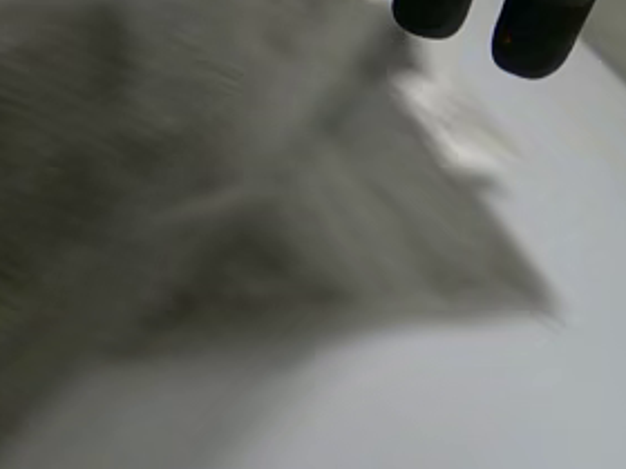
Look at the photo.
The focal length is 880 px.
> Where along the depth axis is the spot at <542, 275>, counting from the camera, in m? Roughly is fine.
0.45 meters
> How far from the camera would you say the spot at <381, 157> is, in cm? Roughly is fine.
43 centimeters
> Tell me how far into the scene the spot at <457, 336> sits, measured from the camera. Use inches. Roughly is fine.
16 inches
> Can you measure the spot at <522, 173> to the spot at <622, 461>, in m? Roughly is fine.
0.16 meters
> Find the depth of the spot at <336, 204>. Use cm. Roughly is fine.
40 centimeters
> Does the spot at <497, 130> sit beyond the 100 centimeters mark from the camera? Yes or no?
No
